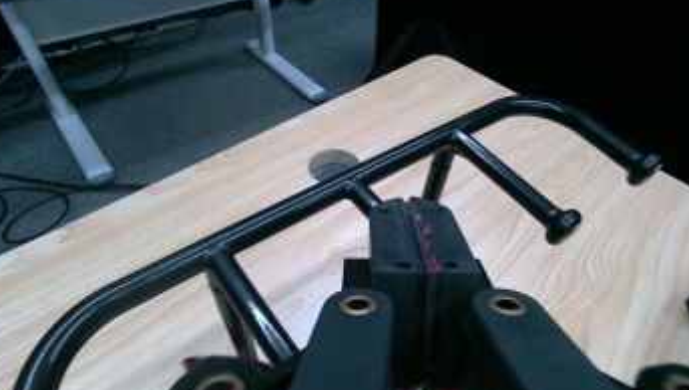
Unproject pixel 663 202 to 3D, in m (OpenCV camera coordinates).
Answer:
(0.299, 0.006, 0.393)

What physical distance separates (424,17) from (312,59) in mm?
551

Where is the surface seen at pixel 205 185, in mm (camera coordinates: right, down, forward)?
(-121, -8, 390)

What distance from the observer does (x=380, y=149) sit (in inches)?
16.95

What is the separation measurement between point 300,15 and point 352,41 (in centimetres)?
31.4

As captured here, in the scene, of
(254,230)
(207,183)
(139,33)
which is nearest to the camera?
(254,230)

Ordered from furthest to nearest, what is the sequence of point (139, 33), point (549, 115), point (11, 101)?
point (139, 33), point (11, 101), point (549, 115)

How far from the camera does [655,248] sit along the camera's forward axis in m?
0.35

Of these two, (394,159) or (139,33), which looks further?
(139,33)

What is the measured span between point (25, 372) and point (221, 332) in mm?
218

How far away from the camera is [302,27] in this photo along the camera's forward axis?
1915 millimetres

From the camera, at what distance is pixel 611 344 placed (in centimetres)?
29.5

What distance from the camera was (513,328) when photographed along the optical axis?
65mm

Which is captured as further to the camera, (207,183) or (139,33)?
(139,33)

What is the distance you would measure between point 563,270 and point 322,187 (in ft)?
0.93

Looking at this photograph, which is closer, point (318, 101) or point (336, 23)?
point (318, 101)

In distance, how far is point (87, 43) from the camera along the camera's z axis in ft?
5.57

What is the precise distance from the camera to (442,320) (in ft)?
0.27

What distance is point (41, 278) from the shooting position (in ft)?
1.06

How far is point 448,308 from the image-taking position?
0.08 metres

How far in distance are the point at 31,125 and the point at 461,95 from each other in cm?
143.8

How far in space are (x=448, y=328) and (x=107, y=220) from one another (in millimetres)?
350

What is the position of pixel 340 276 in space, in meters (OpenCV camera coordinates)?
(-0.003, 0.062, 0.328)
